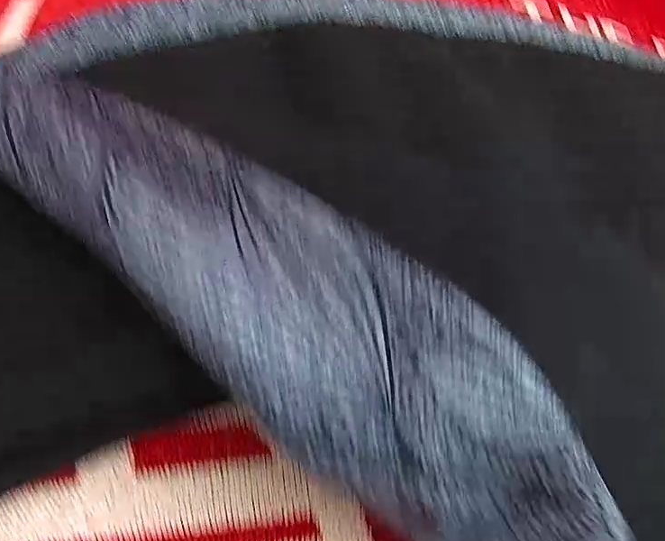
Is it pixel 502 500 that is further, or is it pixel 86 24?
pixel 86 24

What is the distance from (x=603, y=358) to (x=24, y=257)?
0.20 metres

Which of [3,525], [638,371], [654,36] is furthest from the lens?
[654,36]

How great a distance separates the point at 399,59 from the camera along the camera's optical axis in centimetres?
22.4

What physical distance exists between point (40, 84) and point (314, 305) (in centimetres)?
13.4

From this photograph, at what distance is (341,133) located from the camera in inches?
8.01

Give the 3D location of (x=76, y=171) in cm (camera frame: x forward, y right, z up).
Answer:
(16.2, -8.0, 3.5)

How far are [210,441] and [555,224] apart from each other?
0.15 metres

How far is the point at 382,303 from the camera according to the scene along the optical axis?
0.15 metres

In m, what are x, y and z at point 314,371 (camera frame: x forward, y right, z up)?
(0.143, -0.005, -0.026)

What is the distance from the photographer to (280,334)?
14.5 centimetres

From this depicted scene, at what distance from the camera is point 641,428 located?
173 millimetres

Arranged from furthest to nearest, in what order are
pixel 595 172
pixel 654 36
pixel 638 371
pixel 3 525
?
1. pixel 654 36
2. pixel 595 172
3. pixel 638 371
4. pixel 3 525

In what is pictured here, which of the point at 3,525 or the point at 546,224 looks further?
the point at 546,224

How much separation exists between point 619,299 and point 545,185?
5.4 cm

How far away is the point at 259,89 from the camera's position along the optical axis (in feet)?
0.68

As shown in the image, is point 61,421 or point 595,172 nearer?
point 61,421

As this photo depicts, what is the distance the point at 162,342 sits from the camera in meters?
0.17

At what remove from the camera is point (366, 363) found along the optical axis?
0.14m

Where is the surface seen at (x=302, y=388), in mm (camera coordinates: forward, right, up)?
(143, -8, -31)

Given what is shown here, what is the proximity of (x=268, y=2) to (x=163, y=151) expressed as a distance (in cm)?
10.9

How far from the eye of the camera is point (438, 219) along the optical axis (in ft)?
0.62

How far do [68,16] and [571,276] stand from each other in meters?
0.23
